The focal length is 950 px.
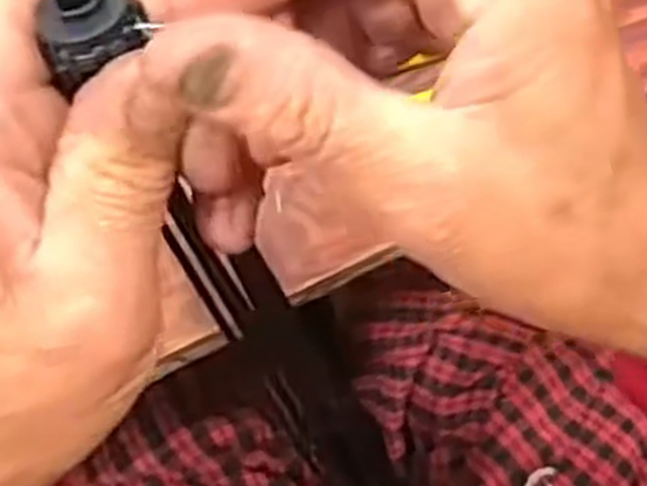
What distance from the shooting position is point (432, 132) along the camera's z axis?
18.5 centimetres

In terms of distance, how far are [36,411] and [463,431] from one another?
0.43m

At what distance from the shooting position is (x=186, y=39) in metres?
0.17

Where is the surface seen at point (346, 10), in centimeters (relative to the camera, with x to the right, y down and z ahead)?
(0.6, -5.5, 22.4)

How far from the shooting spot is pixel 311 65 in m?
0.18

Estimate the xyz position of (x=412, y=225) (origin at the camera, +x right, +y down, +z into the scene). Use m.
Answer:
(0.018, -0.004, 0.188)

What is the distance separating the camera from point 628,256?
19.4 cm

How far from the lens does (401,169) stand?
7.28 inches

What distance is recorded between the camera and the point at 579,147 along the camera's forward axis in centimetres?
18.2

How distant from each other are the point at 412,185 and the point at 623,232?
0.151 feet

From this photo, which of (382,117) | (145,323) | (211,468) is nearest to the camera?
(382,117)

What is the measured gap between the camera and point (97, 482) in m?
0.65

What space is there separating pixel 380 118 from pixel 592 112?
0.137 ft

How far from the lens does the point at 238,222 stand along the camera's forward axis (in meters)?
0.23

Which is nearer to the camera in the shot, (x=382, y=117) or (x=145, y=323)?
(x=382, y=117)

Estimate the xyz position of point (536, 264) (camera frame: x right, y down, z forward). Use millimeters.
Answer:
(44, 5, 190)

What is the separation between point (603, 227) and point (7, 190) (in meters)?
0.12

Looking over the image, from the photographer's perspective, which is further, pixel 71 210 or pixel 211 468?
pixel 211 468

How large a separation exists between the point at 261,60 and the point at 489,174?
0.159ft

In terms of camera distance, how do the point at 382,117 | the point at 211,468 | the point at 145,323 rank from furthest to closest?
the point at 211,468 → the point at 145,323 → the point at 382,117

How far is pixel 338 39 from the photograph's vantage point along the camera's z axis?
22.6 centimetres

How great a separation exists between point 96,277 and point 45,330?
14mm
